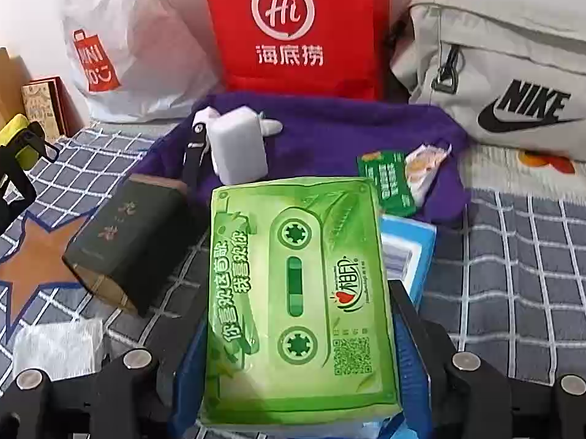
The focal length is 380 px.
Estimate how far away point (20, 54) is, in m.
0.76
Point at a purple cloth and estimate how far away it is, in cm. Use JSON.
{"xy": [323, 138], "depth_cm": 47.5}
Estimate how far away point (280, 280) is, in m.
0.10
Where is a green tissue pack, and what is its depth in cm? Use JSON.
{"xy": [299, 343], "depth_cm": 9.0}
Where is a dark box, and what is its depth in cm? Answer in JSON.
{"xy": [126, 251], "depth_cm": 28.5}
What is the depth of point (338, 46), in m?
0.45
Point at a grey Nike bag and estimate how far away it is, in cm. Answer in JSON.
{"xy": [527, 78], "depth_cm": 37.4}
